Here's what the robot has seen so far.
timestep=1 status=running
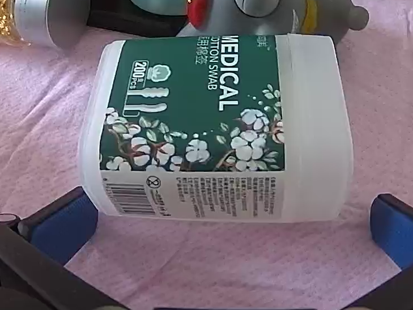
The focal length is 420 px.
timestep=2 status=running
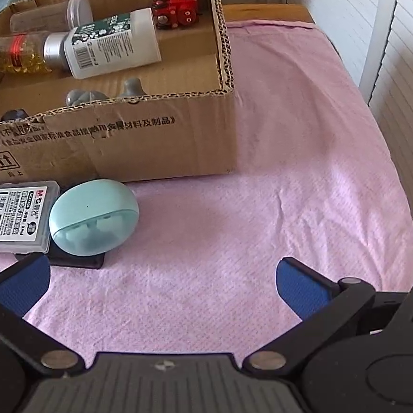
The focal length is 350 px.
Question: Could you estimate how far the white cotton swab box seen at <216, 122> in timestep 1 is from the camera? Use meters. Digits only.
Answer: 0.13

